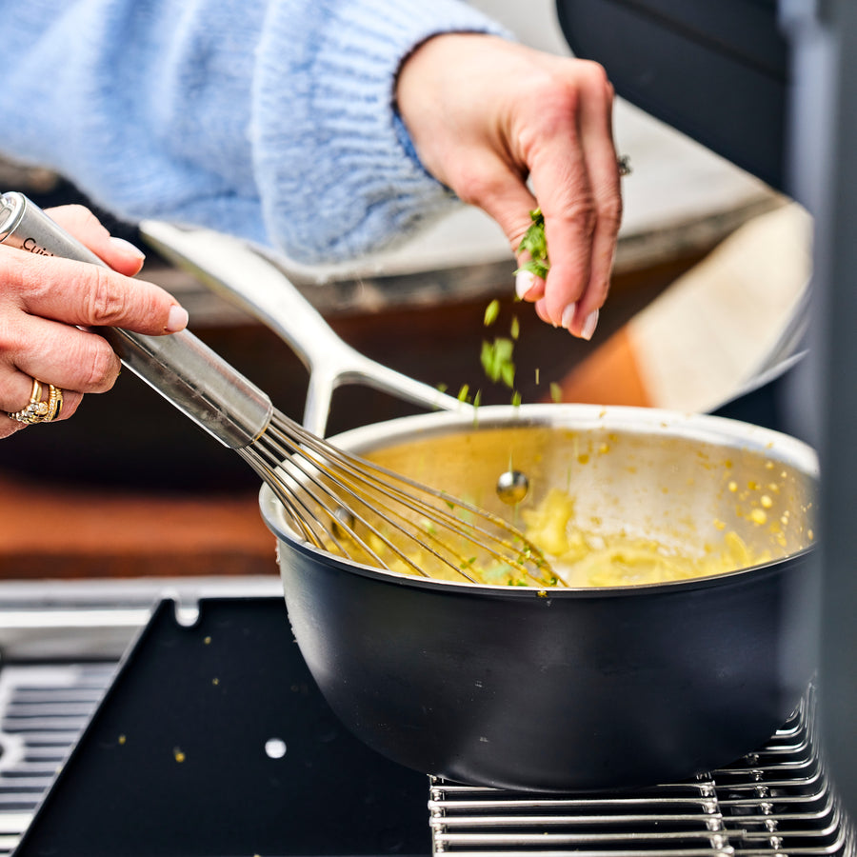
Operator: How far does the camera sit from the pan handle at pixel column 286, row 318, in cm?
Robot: about 58 cm
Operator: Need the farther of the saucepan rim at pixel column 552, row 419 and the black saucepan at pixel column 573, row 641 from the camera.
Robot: the saucepan rim
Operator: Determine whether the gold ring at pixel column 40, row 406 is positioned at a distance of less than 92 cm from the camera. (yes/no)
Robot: yes
